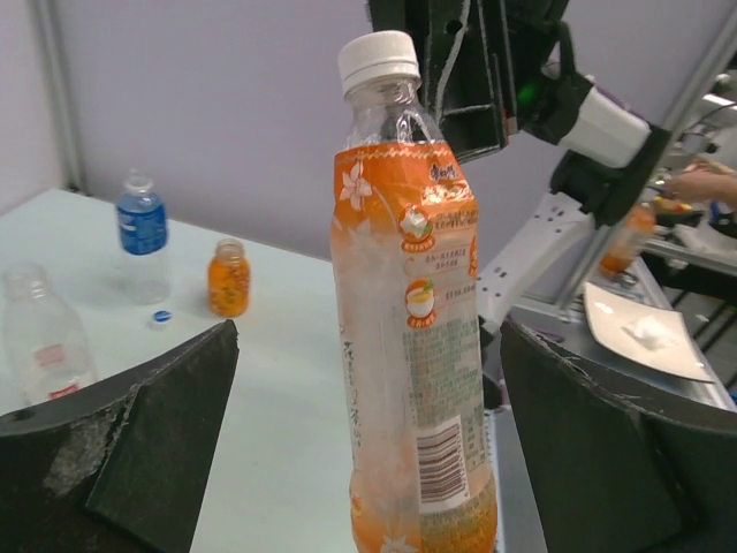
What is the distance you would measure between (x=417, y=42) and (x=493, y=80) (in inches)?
1.77

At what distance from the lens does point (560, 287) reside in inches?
35.32

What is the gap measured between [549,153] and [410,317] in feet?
2.321

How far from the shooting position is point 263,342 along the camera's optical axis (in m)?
0.669

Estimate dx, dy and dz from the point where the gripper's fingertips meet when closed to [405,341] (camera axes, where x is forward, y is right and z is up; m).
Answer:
(0.011, 0.014, -0.004)

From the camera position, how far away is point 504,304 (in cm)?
55.8

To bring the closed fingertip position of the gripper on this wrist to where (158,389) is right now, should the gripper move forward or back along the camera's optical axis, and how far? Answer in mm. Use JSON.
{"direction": "back", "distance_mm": 53}

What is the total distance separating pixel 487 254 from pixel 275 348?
0.459 metres

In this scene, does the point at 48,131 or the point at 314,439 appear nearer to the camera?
the point at 314,439

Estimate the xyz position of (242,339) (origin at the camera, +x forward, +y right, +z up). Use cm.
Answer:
(66.4, -19.2, -8.8)

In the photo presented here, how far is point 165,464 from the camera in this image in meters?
0.100

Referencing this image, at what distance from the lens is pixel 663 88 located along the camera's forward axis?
0.662m

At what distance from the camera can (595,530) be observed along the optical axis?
8.7 centimetres

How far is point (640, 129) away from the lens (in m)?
0.481

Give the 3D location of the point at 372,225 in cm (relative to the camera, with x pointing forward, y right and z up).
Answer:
(15.5, 0.0, 1.9)

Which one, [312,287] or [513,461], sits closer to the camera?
[513,461]

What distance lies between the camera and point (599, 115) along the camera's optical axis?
43.1 centimetres

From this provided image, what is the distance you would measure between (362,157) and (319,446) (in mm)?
474

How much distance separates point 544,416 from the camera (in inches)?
4.43

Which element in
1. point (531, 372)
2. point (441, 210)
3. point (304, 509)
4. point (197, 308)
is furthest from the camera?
point (197, 308)

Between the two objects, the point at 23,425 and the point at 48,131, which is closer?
the point at 23,425

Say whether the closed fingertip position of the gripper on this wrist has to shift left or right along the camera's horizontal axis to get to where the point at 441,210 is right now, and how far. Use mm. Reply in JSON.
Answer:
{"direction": "right", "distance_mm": 26}

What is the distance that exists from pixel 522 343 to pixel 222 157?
834 millimetres

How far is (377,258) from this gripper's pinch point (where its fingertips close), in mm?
27

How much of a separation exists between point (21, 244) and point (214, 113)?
38.4 centimetres

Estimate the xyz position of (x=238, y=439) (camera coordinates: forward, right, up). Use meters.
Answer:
(0.539, -0.161, -0.192)

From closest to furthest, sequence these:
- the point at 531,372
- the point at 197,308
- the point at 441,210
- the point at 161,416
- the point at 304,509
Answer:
the point at 161,416 < the point at 531,372 < the point at 441,210 < the point at 304,509 < the point at 197,308
